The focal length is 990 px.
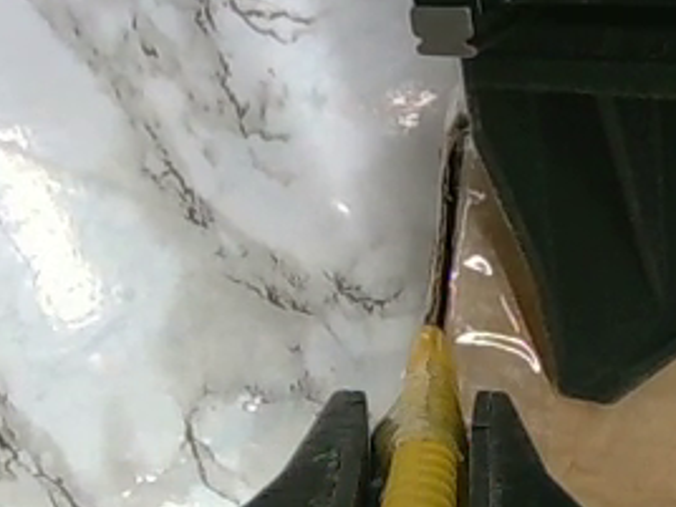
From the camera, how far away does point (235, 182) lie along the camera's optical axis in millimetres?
276

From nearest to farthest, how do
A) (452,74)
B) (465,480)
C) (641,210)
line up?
(465,480) < (641,210) < (452,74)

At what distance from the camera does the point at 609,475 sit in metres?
0.200

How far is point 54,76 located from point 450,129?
10.7cm

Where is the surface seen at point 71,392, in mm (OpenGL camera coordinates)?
(-71, -38, -278)

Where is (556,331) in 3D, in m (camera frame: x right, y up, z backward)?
(0.042, -0.015, -0.185)

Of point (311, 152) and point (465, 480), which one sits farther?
point (311, 152)

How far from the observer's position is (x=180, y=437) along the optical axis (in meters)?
0.277

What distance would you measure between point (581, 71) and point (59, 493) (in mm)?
201

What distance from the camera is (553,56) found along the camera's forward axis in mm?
138

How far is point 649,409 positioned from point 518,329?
3.2 centimetres

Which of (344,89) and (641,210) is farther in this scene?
(344,89)

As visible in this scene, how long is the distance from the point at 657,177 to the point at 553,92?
21mm

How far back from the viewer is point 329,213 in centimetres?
27.5

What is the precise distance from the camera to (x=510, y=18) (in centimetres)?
12.8

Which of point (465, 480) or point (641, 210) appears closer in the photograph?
point (465, 480)

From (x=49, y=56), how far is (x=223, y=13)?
4.7 centimetres

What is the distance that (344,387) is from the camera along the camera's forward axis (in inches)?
10.81

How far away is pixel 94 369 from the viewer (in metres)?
0.278

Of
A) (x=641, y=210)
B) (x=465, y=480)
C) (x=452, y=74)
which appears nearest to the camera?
(x=465, y=480)

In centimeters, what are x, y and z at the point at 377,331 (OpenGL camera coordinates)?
(1.1, -2.2, -27.4)

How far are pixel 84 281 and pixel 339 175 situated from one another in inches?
2.92

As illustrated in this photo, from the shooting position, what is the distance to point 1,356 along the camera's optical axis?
278 millimetres
